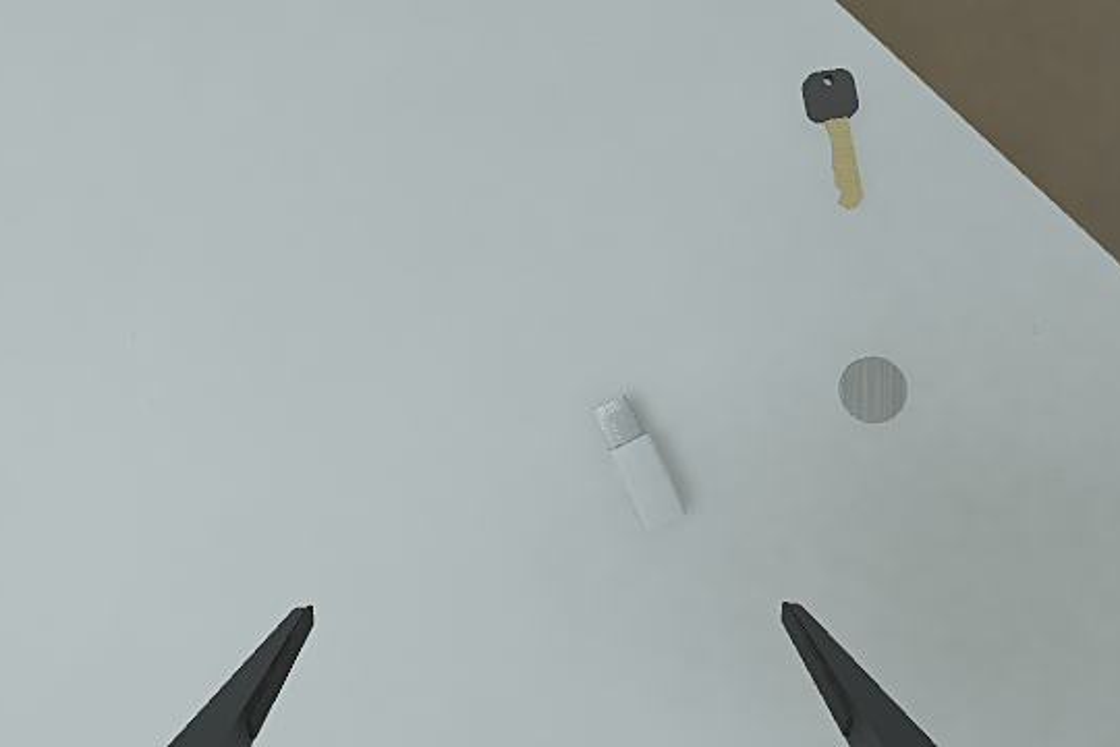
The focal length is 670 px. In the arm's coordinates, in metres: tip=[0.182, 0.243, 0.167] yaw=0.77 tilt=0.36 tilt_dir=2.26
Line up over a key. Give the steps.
Key: at (834, 119)
Where the gripper would land: (535, 524)
Gap right in the picture ≈ 0.112 m
Gap up in the picture ≈ 0.145 m
Picture right, in the arm's axes = (cos(yaw), sin(yaw)) = (cos(0.77), sin(0.77)) = (0.718, 0.696)
Picture up, in the arm's axes = (-sin(yaw), cos(yaw)) = (-0.696, 0.718)
Move = gap right × picture right + gap up × picture up = 0.112 × (0.718, 0.696) + 0.145 × (-0.696, 0.718) = (-0.021, 0.182) m
Target = tip + move = (0.182, 0.243) + (-0.021, 0.182) = (0.161, 0.425) m
Length of the move = √((-0.021)² + 0.182²) = 0.183 m
Lined up before moving (within 0.02 m)? 0.183 ≥ 0.02, so no
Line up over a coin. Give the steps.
Coin: at (872, 389)
Where the gripper would land: (535, 524)
Gap right in the picture ≈ 0.121 m
Gap up in the picture ≈ 0.046 m
Picture right, in the arm's axes = (cos(yaw), sin(yaw)) = (cos(0.77), sin(0.77)) = (0.718, 0.696)
Picture up, in the arm's axes = (-sin(yaw), cos(yaw)) = (-0.696, 0.718)
Move = gap right × picture right + gap up × picture up = 0.121 × (0.718, 0.696) + 0.046 × (-0.696, 0.718) = (0.055, 0.117) m
Target = tip + move = (0.182, 0.243) + (0.055, 0.117) = (0.237, 0.360) m
Length of the move = √(0.055² + 0.117²) = 0.129 m
Lined up before moving (within 0.02 m)? 0.129 ≥ 0.02, so no
